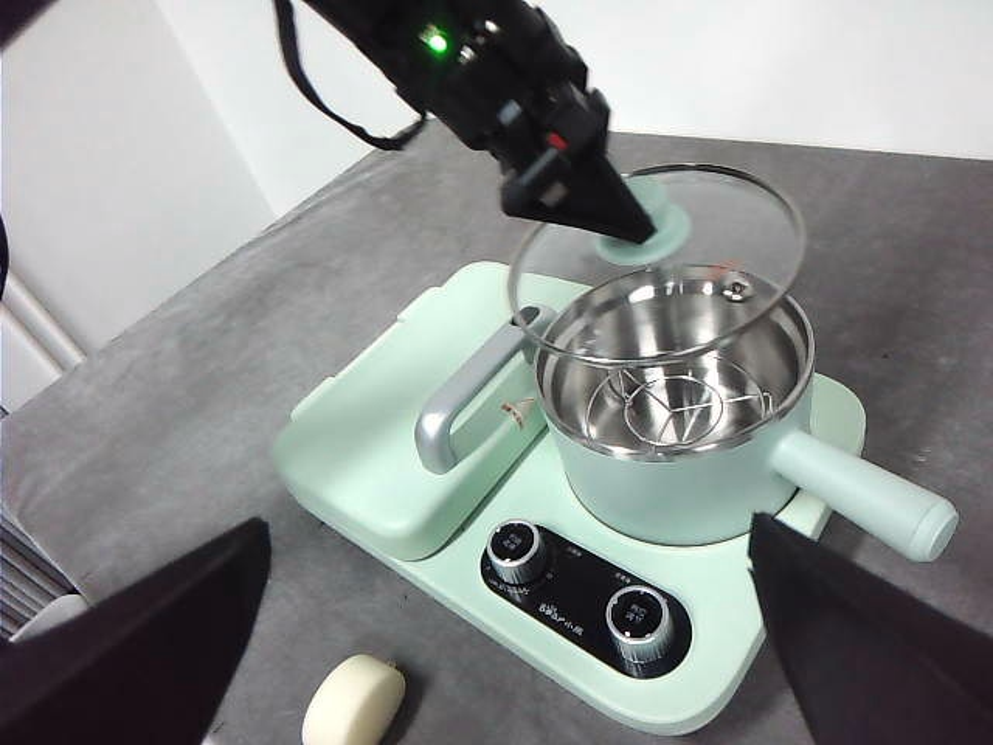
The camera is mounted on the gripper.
The lateral offset of the rack @ x=680, y=404 from the gripper fingertips is 9.6 cm to the right.
The rack @ x=680, y=404 lies ahead of the gripper tips, along the gripper axis, by 25.6 cm.
